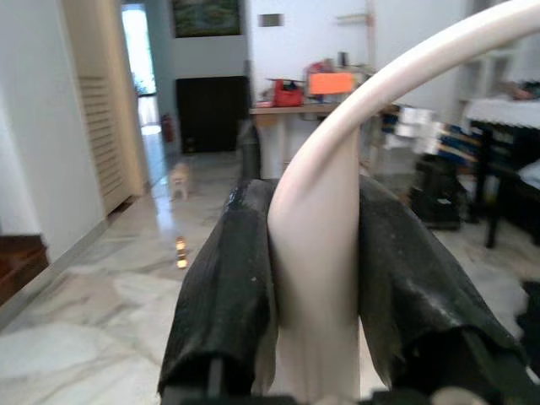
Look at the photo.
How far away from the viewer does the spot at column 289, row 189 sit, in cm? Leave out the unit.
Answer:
6.6
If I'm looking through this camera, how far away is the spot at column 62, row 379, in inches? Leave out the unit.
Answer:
41.9
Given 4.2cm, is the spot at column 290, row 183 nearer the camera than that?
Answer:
No.
